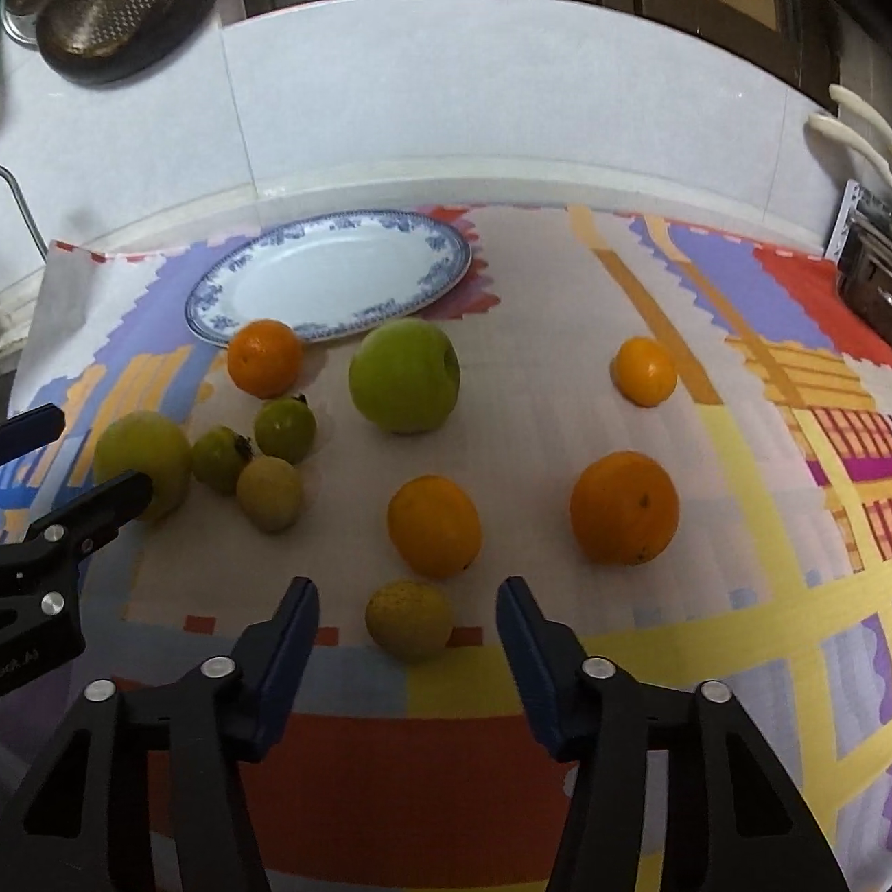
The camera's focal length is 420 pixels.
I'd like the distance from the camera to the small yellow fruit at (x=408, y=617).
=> 12.2 centimeters
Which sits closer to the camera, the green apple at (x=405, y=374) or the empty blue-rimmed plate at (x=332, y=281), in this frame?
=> The green apple
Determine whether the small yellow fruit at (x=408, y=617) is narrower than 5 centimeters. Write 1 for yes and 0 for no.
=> 1
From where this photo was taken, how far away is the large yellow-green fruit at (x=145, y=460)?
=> 14.9 centimeters
